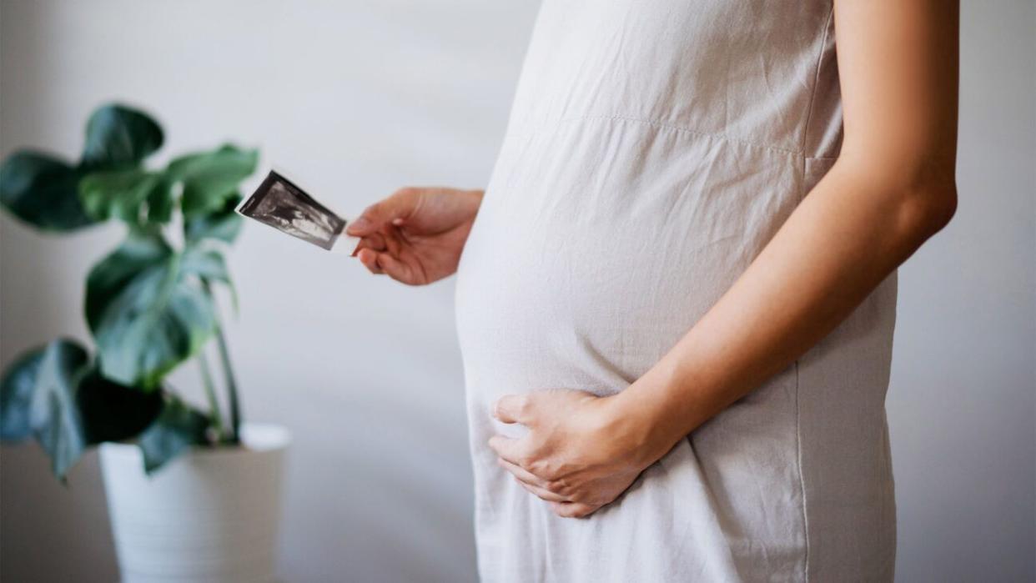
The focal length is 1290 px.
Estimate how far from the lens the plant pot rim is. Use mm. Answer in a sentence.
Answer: I'd estimate 1325 mm.
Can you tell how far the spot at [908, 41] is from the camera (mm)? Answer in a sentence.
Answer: It's 555 mm away.
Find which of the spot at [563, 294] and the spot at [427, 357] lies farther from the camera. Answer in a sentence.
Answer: The more distant is the spot at [427, 357].
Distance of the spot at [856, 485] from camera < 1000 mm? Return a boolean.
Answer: True
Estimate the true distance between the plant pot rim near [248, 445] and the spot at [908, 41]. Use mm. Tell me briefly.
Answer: 929 mm
